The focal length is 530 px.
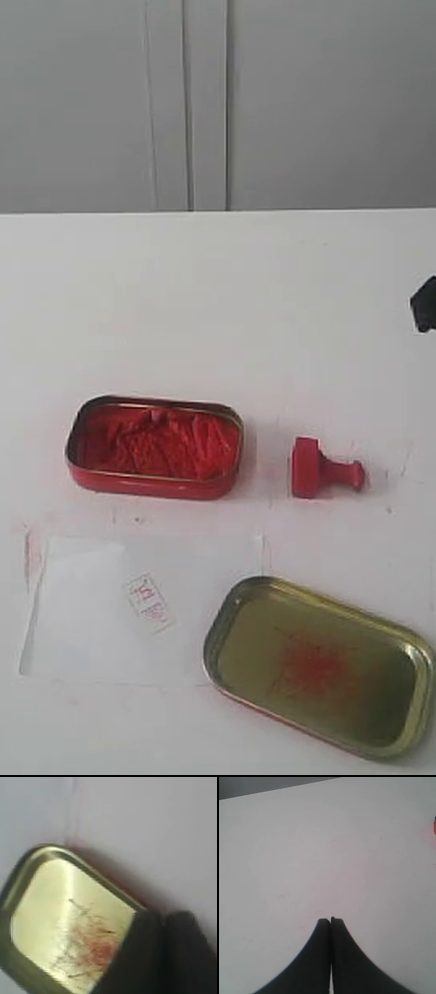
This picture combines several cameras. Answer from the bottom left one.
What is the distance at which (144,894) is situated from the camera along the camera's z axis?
0.908 ft

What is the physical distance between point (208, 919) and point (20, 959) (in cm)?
11.8

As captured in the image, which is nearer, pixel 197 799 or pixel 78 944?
pixel 197 799

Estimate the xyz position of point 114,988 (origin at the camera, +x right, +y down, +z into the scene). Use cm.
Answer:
(0.1, 1.7, 9.1)

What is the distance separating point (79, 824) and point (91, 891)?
3.7cm

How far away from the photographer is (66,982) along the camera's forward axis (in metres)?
0.313

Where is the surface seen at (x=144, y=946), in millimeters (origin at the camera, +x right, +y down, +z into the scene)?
(7, 12, 104)

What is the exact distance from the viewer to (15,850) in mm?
306

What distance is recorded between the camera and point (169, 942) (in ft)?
0.342

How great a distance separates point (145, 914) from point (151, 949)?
0.175 metres

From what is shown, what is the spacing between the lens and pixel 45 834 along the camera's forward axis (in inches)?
11.61

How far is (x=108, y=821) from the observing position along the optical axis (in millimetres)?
276

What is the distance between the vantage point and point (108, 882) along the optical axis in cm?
28.2

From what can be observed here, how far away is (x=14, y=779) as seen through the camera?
0.969 feet

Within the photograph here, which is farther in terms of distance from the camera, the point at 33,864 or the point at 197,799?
the point at 33,864

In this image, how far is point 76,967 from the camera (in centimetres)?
30.8

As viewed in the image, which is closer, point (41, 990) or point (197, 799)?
point (197, 799)

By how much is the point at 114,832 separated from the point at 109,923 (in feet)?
0.165

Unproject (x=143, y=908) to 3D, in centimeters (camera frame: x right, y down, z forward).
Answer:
(1.8, 1.2, 27.8)

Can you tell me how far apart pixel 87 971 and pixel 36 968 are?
0.032m

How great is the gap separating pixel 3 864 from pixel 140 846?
0.086 metres
